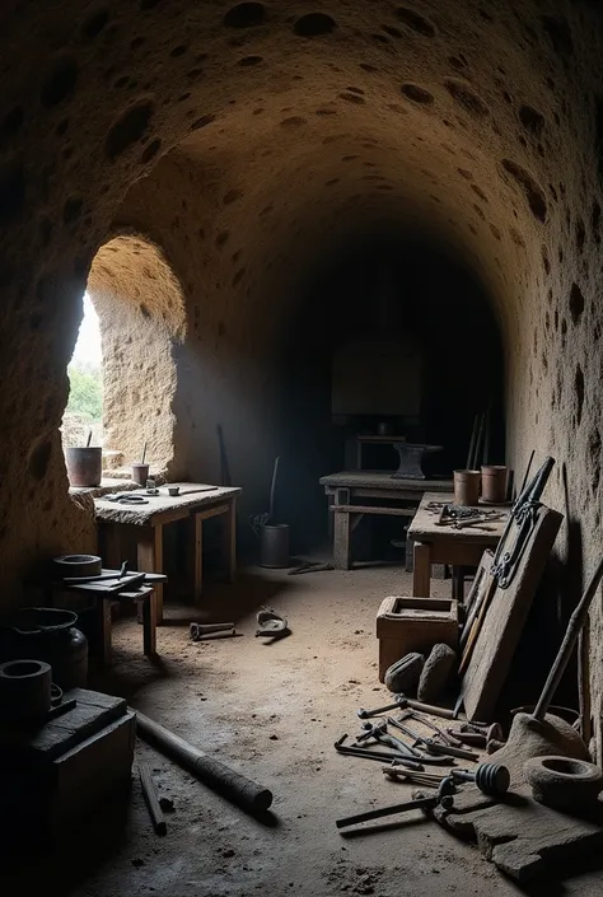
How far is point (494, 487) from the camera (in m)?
6.793
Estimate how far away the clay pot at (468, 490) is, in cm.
670.7
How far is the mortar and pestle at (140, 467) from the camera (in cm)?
697.3
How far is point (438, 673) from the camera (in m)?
4.602
